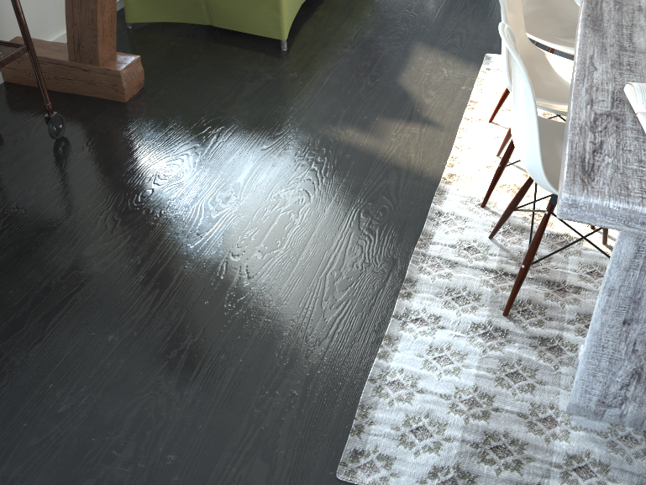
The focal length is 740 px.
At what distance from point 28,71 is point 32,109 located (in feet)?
0.79

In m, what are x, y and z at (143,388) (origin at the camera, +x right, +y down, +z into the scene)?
(-0.47, 0.38, 1.98)

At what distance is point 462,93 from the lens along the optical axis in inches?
135

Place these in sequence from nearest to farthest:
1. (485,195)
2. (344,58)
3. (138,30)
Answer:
1. (485,195)
2. (344,58)
3. (138,30)

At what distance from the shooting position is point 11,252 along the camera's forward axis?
243 cm

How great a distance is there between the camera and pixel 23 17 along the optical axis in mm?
2688

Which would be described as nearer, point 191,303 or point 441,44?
point 191,303

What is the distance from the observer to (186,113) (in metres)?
3.22

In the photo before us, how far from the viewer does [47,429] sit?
187 cm

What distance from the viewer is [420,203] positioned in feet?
8.80

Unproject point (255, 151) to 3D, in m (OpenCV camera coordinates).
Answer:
(-0.27, -0.36, 2.96)

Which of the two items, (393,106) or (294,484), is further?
(393,106)

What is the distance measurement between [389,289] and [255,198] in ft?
2.20

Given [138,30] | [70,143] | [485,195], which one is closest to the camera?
[485,195]

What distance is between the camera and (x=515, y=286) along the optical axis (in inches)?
84.9

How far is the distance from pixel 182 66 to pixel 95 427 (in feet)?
7.09

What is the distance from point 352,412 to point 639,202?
0.94m

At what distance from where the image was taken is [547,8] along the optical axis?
10.1 ft

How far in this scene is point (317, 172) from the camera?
284cm

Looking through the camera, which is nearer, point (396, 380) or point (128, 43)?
point (396, 380)

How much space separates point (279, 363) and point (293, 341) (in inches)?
3.6

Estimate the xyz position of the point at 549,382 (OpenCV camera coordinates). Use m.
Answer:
(0.61, 0.38, 1.99)

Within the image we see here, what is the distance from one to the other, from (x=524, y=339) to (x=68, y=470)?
1246mm
